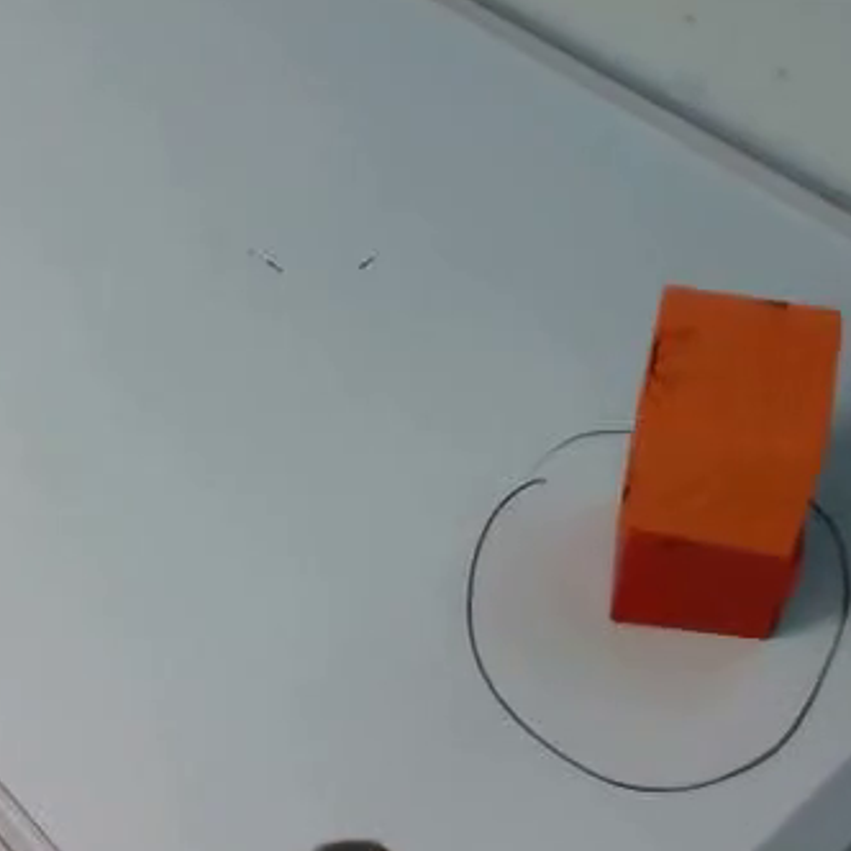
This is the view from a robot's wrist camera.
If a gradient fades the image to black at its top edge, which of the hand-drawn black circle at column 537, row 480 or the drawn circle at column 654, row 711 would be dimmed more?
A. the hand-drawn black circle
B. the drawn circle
A

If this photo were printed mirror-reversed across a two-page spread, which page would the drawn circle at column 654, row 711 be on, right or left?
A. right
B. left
B

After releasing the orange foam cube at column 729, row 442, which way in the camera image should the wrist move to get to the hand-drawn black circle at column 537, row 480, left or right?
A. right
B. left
B

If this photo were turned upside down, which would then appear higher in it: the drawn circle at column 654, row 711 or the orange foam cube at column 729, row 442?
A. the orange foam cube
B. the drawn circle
B

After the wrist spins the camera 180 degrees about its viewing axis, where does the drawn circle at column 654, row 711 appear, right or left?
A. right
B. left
B

